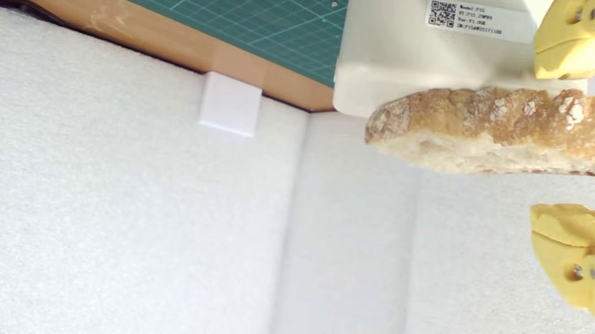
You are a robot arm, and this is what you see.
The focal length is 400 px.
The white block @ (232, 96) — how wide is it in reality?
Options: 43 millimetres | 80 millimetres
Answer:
80 millimetres
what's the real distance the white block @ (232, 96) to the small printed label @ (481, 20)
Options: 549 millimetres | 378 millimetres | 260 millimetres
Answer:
378 millimetres
